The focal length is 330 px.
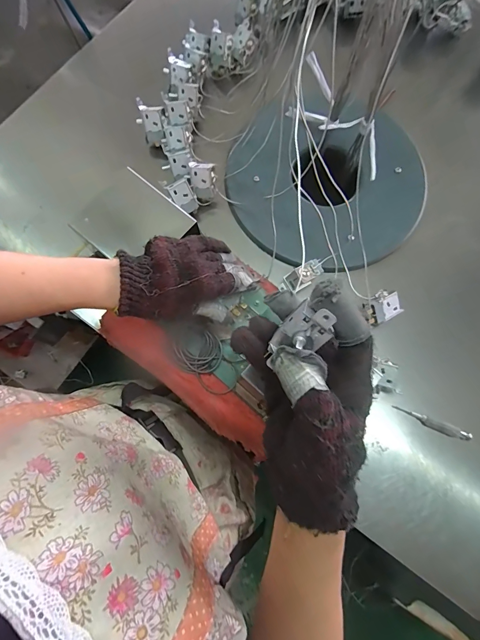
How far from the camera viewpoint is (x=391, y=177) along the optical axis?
538mm

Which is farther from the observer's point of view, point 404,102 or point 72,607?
point 404,102

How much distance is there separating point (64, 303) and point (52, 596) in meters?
0.240

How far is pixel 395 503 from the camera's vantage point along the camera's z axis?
436mm

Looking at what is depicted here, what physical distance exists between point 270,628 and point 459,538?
288 mm

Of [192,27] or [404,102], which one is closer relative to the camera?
[192,27]

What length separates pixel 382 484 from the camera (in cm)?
44.1

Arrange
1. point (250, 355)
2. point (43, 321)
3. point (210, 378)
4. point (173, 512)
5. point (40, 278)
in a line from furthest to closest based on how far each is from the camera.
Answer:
point (43, 321) → point (210, 378) → point (40, 278) → point (173, 512) → point (250, 355)

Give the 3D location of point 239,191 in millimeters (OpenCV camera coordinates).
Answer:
(0, -207, 538)

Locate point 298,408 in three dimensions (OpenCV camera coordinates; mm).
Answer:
(39, 59, 221)

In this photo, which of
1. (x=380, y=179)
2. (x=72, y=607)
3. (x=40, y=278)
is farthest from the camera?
(x=380, y=179)

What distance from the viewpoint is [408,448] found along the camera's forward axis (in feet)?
1.489

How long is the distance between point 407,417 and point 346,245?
0.863 feet

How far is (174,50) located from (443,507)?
0.792m

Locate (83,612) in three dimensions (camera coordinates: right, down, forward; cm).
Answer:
(-8.8, 16.4, 18.7)

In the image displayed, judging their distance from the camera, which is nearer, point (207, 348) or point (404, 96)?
point (207, 348)

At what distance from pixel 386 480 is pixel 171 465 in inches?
11.72

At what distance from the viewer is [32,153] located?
0.607m

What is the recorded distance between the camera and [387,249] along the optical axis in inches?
20.24

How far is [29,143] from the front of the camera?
1.943ft

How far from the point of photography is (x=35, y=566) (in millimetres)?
182

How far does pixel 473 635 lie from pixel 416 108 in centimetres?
99.8

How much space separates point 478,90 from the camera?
623 millimetres
